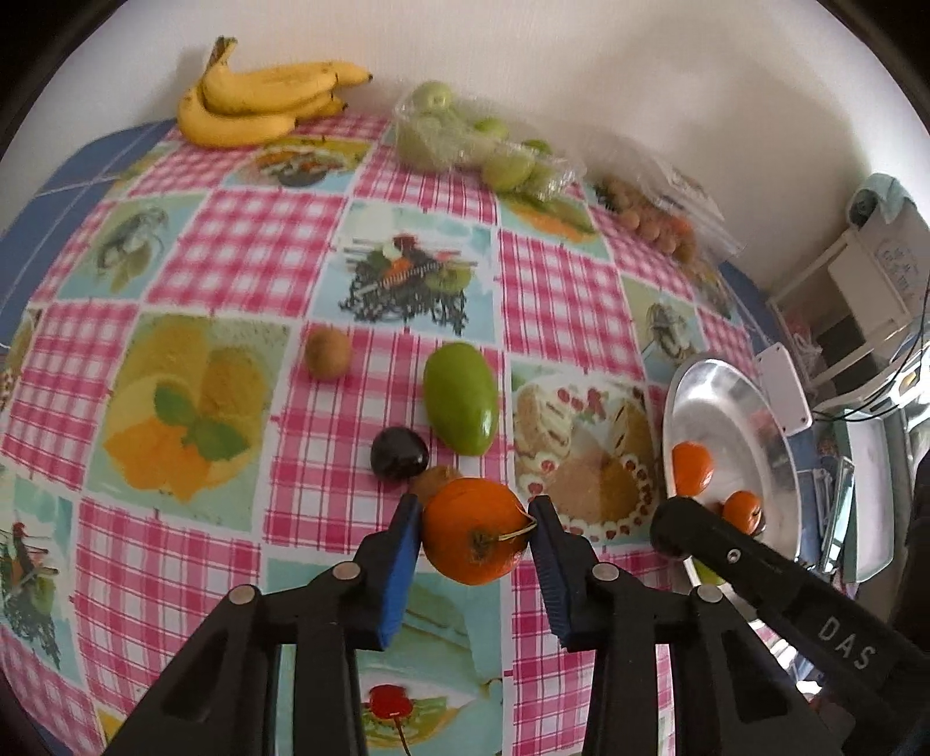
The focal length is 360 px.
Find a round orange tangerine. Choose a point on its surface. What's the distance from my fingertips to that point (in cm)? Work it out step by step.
Where the fingertips would meet: at (470, 502), depth ≈ 13.1 cm
Round orange tangerine: at (472, 537), depth ≈ 10.5 cm
Forward = object depth − fingertip depth = 10.5 − 13.1 = -2.6 cm
Right of the fingertips ≈ 0.1 cm
Down from the fingertips ≈ 0.5 cm
Distance = √(forward² + right² + down²) = √((-2.6)² + 0.1² + 0.5²) = 2.6 cm
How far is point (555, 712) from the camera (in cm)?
13.7
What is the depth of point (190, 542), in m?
0.119
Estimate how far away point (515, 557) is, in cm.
11.1
